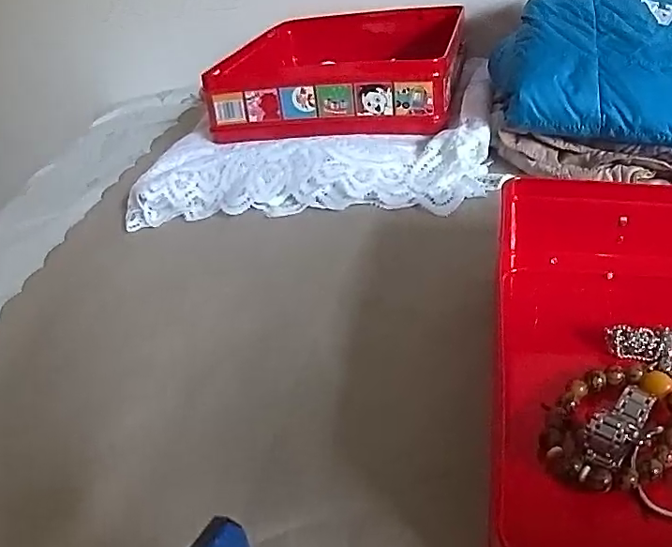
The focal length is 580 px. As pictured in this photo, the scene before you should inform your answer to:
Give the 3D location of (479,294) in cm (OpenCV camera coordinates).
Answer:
(8.5, 1.2, 33.6)

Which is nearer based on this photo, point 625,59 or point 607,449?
point 607,449

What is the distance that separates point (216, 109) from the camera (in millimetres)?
526

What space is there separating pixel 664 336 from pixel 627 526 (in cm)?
11.6

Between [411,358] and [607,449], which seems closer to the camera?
[607,449]

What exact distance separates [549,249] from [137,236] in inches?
13.12

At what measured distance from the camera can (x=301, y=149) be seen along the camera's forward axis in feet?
1.529

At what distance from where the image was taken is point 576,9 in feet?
1.450

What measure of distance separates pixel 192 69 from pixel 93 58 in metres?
0.184

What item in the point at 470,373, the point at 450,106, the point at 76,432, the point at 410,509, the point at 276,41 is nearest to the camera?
the point at 410,509

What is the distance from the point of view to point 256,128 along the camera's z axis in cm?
52.7

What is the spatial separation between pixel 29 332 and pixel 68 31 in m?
0.600

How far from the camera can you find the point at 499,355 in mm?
206

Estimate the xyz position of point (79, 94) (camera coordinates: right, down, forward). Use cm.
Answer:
(-43.1, -29.8, 84.6)

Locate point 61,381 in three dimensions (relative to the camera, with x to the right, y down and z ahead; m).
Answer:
(-0.186, 0.062, 0.349)

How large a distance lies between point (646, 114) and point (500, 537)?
0.346 meters

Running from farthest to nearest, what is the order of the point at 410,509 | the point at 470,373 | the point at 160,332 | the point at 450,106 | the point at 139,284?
1. the point at 450,106
2. the point at 139,284
3. the point at 160,332
4. the point at 470,373
5. the point at 410,509

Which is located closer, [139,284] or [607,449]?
[607,449]

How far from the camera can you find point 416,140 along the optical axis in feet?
1.536

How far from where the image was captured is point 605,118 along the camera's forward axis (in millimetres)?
386

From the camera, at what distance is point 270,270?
1.293ft

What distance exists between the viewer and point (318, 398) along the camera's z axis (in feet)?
0.969

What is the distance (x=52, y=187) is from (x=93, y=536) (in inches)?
19.87
